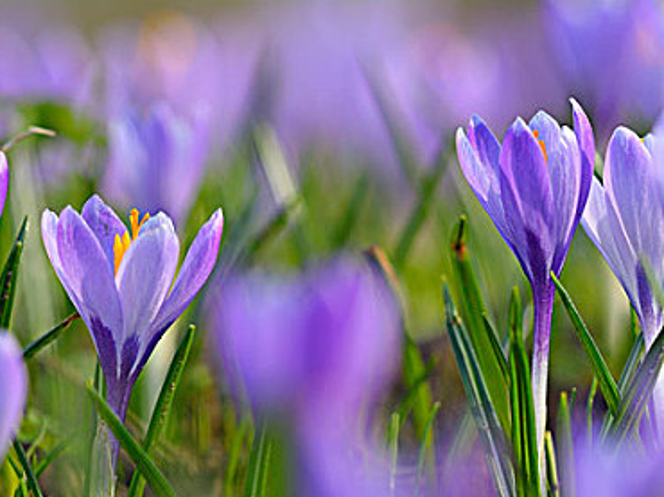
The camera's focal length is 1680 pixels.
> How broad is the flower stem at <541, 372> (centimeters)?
0.4 cm.
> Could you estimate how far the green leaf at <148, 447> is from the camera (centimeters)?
38.1 cm.
